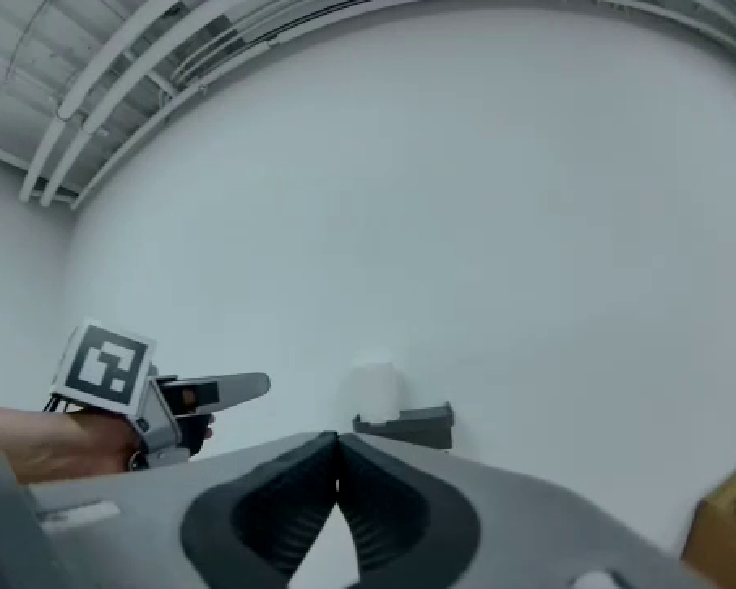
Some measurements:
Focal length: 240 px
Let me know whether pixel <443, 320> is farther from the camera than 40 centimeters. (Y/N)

Y

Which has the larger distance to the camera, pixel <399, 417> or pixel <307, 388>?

pixel <307, 388>

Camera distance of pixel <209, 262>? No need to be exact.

approximately 64 centimeters

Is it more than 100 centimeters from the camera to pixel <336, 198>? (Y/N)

N

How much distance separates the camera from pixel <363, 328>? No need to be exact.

approximately 51 centimeters

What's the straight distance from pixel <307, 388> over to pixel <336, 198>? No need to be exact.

approximately 46 centimeters

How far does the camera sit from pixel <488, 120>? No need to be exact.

approximately 56 centimeters

